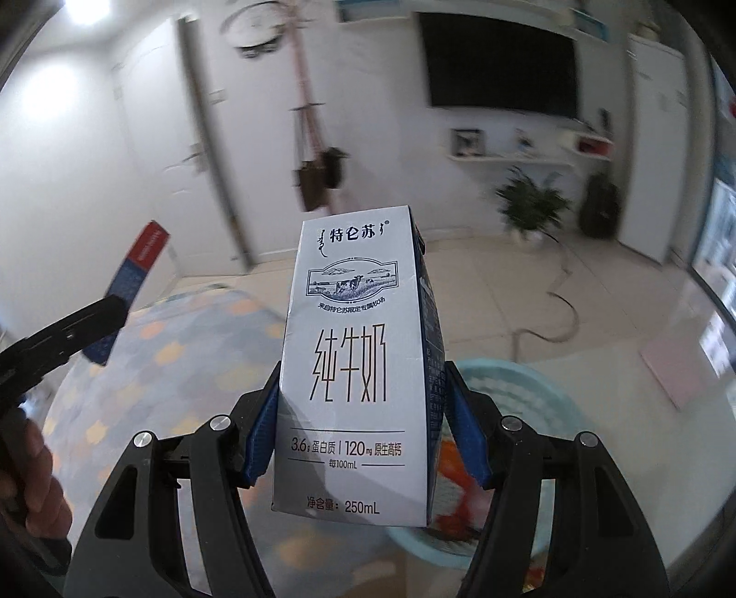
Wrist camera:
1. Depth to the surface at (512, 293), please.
1.36 m
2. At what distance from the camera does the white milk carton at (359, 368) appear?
0.10 m
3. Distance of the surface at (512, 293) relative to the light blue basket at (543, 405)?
1.20 m
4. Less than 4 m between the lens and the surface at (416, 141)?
yes
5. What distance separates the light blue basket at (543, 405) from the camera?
0.30 m
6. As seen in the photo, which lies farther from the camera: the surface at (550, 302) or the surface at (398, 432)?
the surface at (550, 302)
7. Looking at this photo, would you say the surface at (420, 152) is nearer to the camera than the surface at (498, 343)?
no
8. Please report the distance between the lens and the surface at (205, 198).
1.58 m
